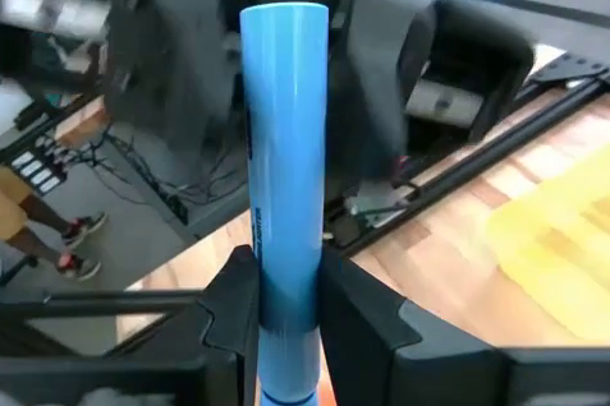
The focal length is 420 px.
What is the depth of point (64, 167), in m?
1.517
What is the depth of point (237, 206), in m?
1.739
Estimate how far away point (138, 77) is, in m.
0.125
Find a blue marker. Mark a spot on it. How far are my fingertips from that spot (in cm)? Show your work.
Where the fingertips would meet: pixel (294, 269), depth ≈ 10.9 cm
Blue marker: pixel (284, 28), depth ≈ 7.6 cm
Ahead = object depth - fingertip depth = 7.6 - 10.9 = -3.3 cm
Right of the fingertips ≈ -0.5 cm
Down from the fingertips ≈ -5.0 cm
Total distance = √(ahead² + right² + down²) = √((-3.3)² + (-0.5)² + (-5.0)²) = 6.0 cm
